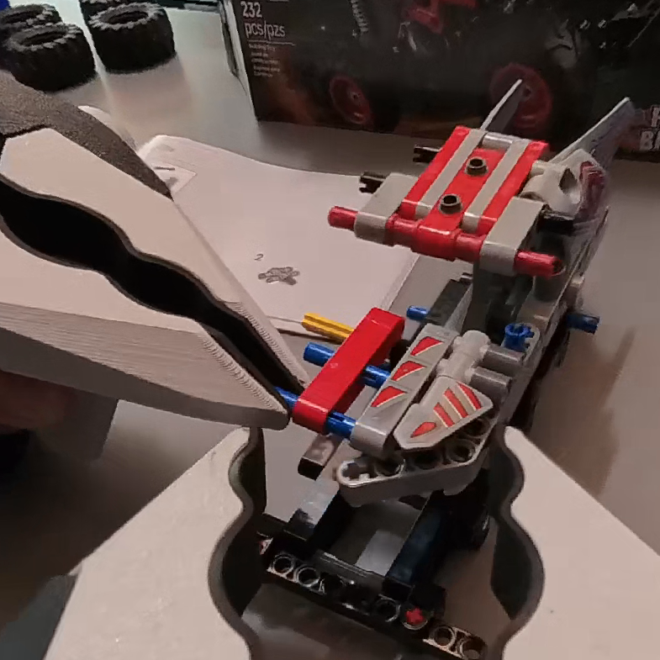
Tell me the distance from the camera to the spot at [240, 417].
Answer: 14.9 centimeters
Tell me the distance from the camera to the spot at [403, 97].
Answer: 40.3 centimeters
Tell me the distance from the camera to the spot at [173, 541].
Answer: 9.5 centimeters
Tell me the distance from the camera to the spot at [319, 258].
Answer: 32.8 centimeters
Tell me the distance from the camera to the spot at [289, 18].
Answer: 41.0 centimeters
